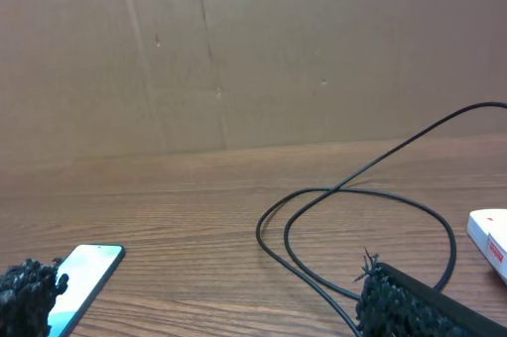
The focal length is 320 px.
By how much should the gripper move forward to bring its tips level with the white adapter? A rough figure will do.
13 centimetres
Compute the lateral displacement of the white adapter from the center of the fingertips. A rough figure will do.
right: 23 centimetres
